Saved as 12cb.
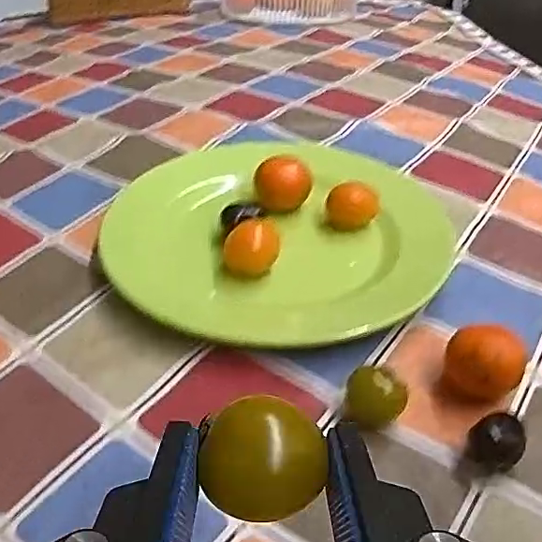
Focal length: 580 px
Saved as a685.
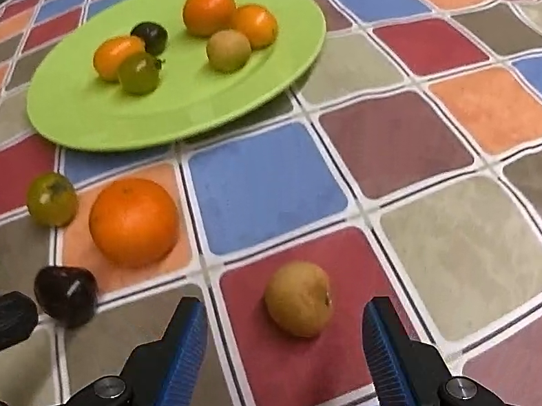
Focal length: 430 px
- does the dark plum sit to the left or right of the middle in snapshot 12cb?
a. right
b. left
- a
